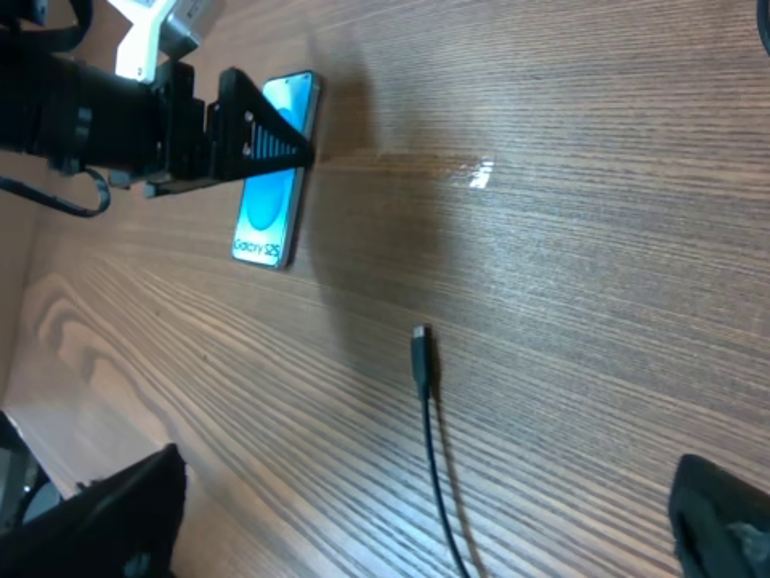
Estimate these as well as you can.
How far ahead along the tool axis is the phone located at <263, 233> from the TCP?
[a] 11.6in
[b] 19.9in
[a]
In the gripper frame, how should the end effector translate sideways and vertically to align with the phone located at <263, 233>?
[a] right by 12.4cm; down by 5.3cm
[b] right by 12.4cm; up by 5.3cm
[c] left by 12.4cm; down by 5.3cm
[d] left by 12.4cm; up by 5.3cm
[c]
